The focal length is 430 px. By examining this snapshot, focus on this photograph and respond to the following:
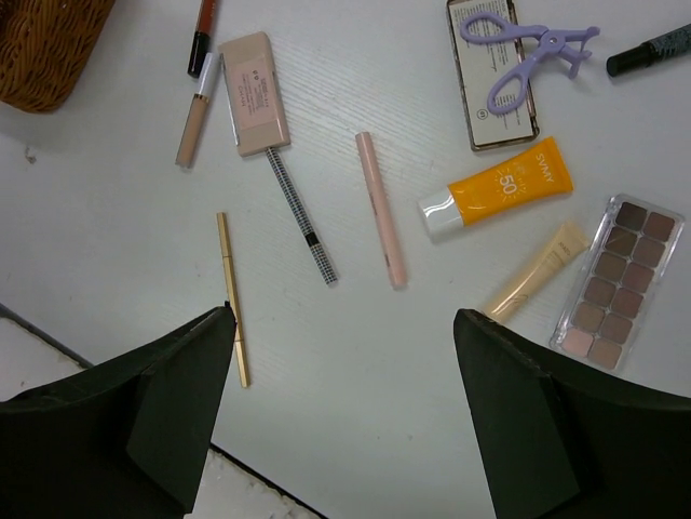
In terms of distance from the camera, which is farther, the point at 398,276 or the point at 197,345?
the point at 398,276

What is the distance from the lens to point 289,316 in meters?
0.361

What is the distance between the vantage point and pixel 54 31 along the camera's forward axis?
0.364 metres

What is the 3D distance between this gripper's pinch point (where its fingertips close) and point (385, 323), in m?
0.204

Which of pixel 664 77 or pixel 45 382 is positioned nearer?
pixel 664 77

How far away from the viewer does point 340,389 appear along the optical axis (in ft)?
1.149

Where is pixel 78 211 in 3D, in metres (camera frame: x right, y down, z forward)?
(-0.249, -0.044, 0.399)

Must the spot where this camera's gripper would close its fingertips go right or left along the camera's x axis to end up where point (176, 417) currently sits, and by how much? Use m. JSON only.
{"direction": "left", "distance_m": 0.040}

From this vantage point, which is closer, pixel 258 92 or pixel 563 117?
pixel 563 117

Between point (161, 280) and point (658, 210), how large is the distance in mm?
409

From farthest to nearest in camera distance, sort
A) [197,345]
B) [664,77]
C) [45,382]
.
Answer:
[45,382] > [664,77] > [197,345]

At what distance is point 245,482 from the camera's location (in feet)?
1.175

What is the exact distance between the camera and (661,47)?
0.312 meters

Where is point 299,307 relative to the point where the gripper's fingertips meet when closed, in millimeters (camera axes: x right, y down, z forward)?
(-36, 21, 211)

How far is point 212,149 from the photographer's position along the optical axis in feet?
1.247

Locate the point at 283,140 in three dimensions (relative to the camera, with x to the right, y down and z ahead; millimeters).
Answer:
(-49, -100, 361)

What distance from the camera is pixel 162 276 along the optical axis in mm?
381

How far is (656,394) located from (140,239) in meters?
0.396

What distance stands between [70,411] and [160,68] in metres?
0.406

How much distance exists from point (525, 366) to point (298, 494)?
0.323m

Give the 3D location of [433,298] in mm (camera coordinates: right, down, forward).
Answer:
(74, 33, 343)

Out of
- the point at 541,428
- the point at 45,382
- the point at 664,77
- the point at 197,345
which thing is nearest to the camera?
the point at 541,428

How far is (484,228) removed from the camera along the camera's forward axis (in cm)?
33.9

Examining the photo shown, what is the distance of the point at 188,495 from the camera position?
0.108 metres

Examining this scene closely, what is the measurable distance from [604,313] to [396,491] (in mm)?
213

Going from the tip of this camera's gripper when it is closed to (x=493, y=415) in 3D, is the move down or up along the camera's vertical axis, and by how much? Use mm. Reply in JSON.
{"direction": "down", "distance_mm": 19}

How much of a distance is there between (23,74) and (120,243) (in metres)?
0.160
